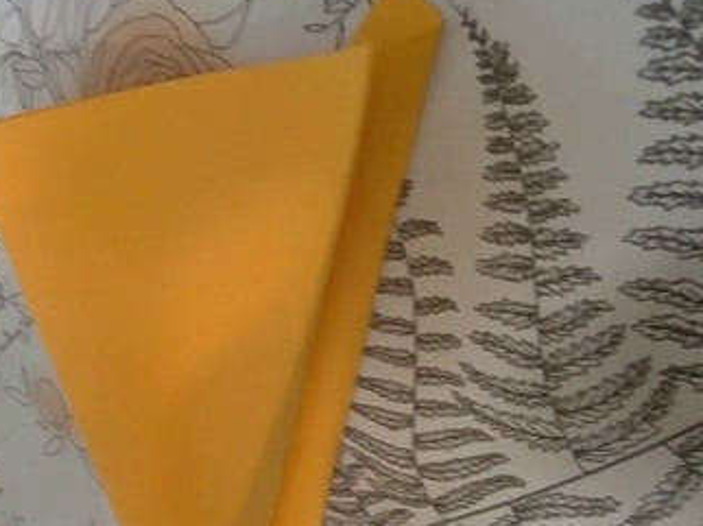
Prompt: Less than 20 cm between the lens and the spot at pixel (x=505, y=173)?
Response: yes

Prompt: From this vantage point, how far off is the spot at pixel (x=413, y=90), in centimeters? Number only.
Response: 10.7

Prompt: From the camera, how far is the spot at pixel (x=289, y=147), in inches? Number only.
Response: 4.5

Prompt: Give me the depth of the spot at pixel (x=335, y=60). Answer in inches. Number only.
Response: 4.2

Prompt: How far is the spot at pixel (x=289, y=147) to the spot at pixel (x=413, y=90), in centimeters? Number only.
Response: 1.8

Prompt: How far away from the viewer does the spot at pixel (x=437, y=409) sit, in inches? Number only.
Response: 4.8

